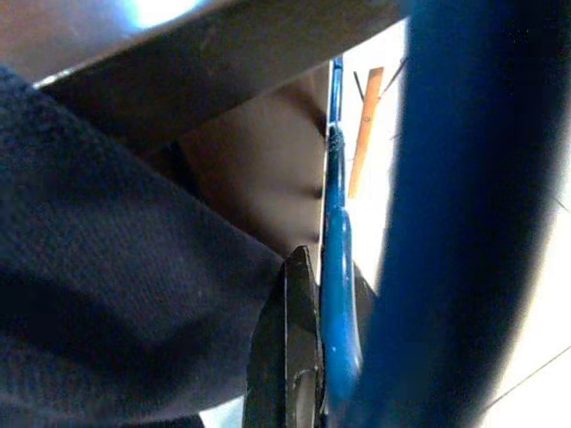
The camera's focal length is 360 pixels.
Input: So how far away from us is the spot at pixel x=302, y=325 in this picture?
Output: 73 millimeters, roughly.
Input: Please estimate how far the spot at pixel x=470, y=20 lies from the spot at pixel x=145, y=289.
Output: About 74 millimeters, straight-line.
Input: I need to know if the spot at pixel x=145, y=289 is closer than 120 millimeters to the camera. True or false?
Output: true
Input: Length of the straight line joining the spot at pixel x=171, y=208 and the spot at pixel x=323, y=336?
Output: It's about 39 millimeters.
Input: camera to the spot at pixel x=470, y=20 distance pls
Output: Close to 61 millimeters.
